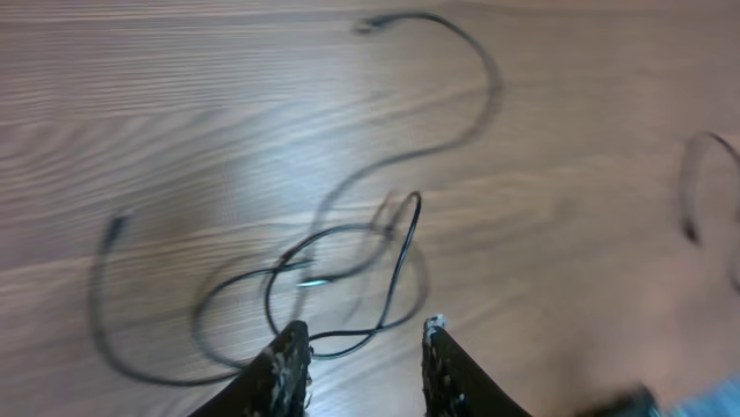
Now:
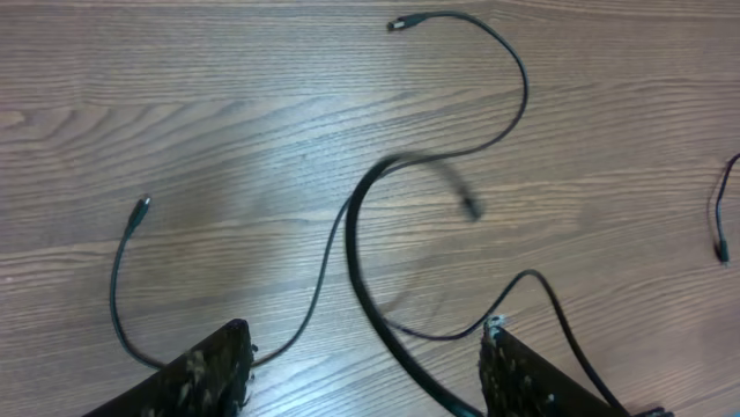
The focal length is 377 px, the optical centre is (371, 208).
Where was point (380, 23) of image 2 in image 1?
[350, 27]
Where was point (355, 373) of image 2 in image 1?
[343, 373]
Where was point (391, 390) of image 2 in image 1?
[378, 388]
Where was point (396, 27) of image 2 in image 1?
[363, 30]
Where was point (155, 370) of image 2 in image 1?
[141, 383]
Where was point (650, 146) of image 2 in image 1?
[617, 135]
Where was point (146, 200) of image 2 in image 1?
[122, 214]
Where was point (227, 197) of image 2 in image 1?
[205, 205]
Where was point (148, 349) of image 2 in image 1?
[136, 362]
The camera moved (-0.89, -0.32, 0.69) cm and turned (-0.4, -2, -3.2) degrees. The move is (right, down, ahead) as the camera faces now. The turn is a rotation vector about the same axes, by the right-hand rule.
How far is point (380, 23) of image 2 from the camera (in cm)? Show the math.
Match in image 1: (350, 27)
Lens distortion: small
Without the rotation = (350, 27) rotated by (0.4, 2, 3.2) degrees = (373, 23)
Disparity in x = 373 − 380 = -7 px, too small to triangulate
Depth by eye ≈ 41.4 cm
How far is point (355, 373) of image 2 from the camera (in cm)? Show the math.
Match in image 1: (343, 373)
Lens distortion: small
Without the rotation = (343, 373) rotated by (0.4, 2, 3.2) degrees = (347, 368)
Disparity in x = 347 − 355 = -8 px, too small to triangulate
Depth by eye ≈ 43.3 cm
